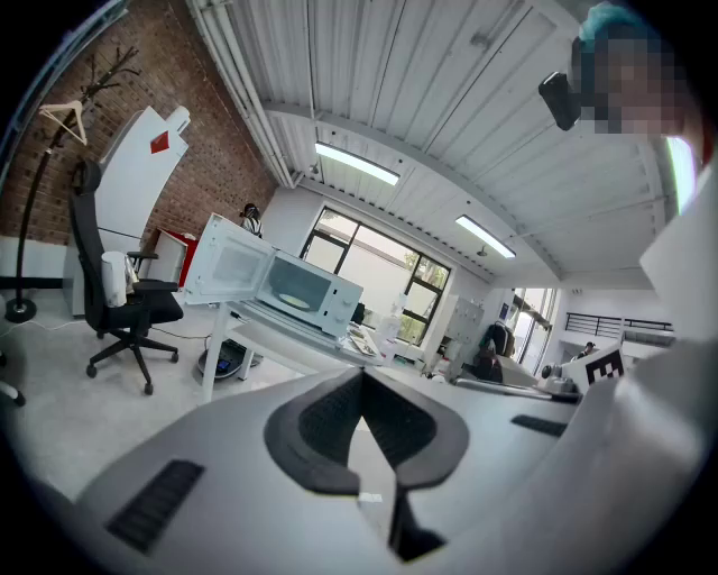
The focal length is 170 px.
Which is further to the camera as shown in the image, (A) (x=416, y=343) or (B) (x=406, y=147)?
(A) (x=416, y=343)

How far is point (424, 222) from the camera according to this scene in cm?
276.7

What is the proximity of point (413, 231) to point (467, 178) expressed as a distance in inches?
60.08

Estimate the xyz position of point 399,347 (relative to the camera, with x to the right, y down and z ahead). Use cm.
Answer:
(72.7, 128.4, 312.1)

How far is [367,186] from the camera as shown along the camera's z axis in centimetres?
244.4

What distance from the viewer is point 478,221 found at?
2.087m

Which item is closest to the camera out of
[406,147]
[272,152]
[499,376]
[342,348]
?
[342,348]

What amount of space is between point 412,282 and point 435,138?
2.460 meters

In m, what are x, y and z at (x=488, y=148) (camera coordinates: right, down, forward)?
(1.150, -1.222, 1.072)

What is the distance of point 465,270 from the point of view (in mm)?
3225

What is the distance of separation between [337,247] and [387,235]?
996 millimetres

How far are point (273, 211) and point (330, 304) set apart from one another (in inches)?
113.94

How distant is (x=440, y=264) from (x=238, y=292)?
349.9 centimetres

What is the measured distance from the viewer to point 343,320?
0.654 m

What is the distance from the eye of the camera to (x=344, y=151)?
4.986 feet

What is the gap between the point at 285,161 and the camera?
229.1 cm

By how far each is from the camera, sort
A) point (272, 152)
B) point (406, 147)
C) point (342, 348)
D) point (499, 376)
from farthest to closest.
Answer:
point (499, 376), point (272, 152), point (406, 147), point (342, 348)

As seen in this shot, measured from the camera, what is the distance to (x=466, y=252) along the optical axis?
120.06 inches

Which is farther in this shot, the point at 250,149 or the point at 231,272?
the point at 250,149

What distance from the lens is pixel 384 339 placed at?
258.4 cm

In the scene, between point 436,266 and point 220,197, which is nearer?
point 220,197

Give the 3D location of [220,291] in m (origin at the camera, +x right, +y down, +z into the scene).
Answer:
(-0.374, 0.025, 0.364)

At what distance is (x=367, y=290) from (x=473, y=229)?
2.048m
